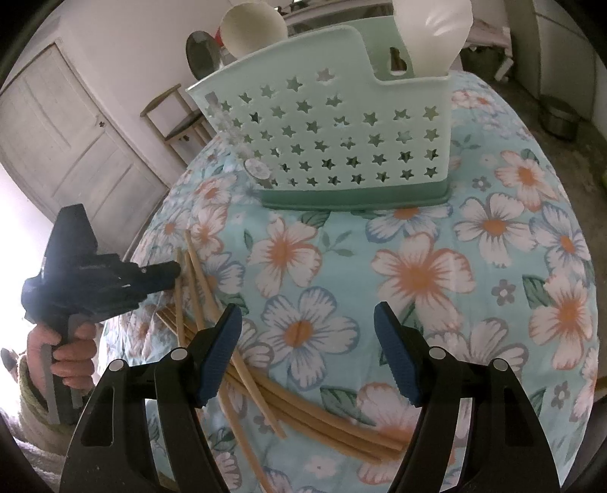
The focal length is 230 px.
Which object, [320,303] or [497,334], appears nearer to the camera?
[497,334]

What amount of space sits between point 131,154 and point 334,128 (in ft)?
6.357

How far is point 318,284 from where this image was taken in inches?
6.31

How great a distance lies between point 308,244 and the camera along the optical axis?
182 millimetres

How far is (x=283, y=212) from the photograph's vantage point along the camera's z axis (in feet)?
0.679

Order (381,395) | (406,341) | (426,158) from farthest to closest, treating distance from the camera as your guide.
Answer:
1. (426,158)
2. (381,395)
3. (406,341)

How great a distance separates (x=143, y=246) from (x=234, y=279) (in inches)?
8.35

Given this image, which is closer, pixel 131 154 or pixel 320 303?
pixel 320 303

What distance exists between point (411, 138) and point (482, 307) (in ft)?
0.372

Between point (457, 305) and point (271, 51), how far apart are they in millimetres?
180

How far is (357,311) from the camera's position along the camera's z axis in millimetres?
140

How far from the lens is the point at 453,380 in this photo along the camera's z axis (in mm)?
55

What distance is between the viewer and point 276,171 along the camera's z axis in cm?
18.4

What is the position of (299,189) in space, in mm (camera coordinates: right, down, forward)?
(-9, -51, 195)

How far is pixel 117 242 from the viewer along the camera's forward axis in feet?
4.408

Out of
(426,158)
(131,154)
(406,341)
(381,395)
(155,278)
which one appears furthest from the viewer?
(131,154)

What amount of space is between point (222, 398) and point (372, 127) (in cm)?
20.7

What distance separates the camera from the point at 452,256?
0.439ft

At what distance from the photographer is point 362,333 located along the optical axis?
132 mm

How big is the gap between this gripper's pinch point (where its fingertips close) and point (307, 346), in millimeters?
27

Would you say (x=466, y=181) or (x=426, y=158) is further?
(x=466, y=181)

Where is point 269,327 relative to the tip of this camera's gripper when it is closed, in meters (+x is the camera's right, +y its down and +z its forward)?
(-0.030, 0.018, 0.025)

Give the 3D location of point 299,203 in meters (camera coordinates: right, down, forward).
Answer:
(-0.009, -0.041, 0.206)

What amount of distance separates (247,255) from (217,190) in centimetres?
11.4

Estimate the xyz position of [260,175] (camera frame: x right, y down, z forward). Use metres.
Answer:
(-0.045, -0.065, 0.198)

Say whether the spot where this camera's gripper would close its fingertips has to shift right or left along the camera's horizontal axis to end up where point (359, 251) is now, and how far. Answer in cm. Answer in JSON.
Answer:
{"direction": "right", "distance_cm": 3.4}

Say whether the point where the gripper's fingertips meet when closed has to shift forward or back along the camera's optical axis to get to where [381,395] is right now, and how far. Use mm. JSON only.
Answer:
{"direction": "back", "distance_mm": 21}
